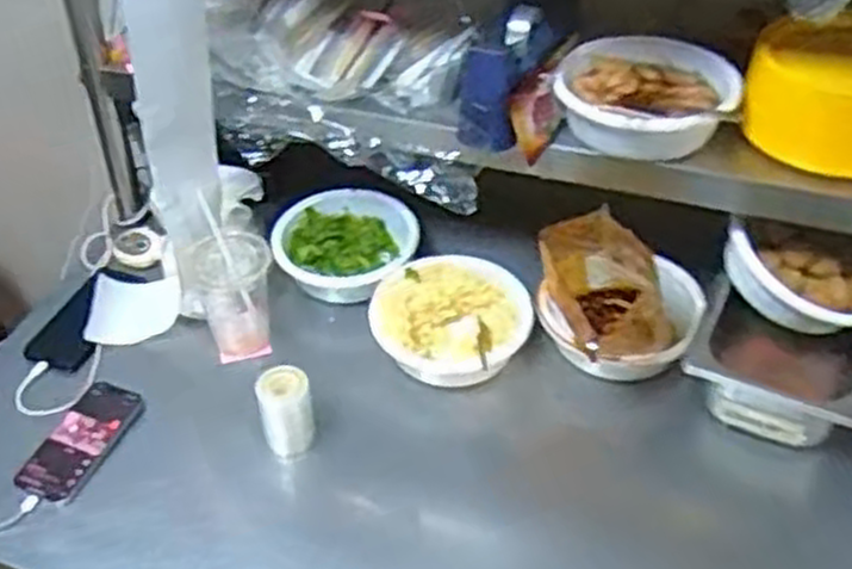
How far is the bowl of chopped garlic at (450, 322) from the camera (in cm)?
104.5
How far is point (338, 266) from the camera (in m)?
1.113
